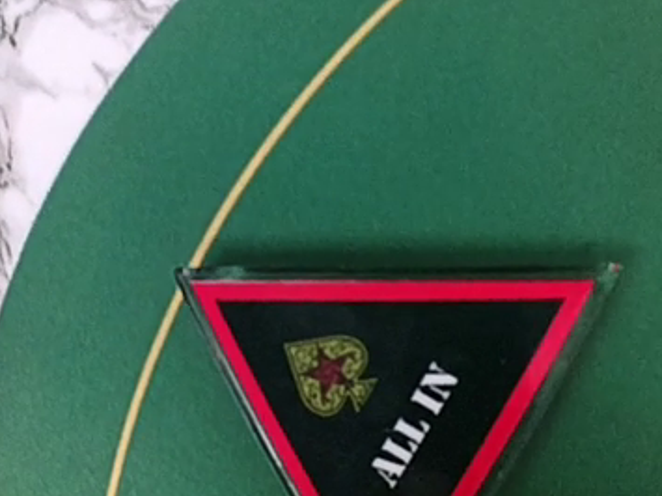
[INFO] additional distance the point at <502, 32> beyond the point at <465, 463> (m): 0.020
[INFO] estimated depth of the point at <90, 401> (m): 0.111
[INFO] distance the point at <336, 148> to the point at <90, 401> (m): 0.064
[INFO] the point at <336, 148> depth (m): 0.109
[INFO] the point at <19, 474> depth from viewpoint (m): 0.112
